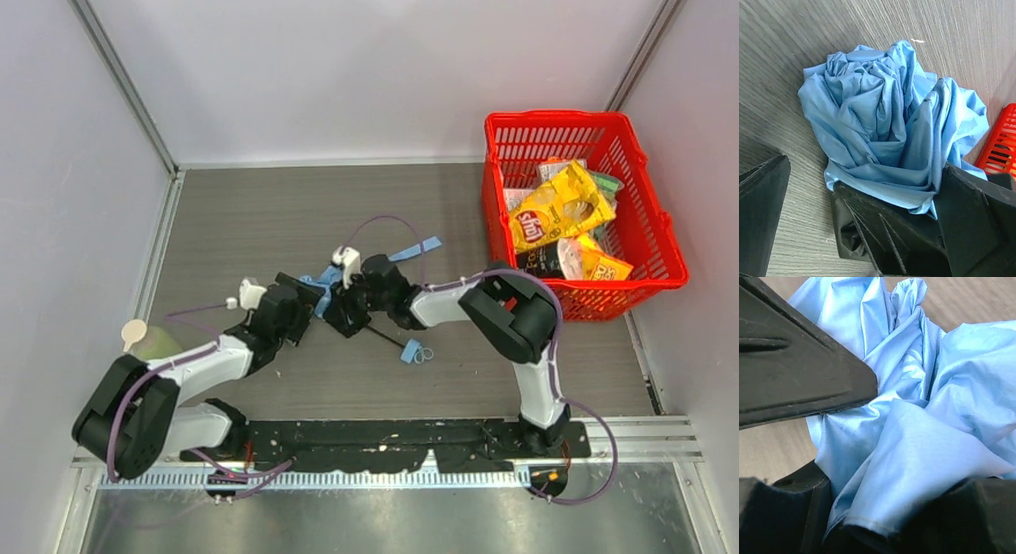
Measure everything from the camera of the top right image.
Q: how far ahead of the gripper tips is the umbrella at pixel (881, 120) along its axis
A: Approximately 0.6 cm.
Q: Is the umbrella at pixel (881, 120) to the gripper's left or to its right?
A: Right.
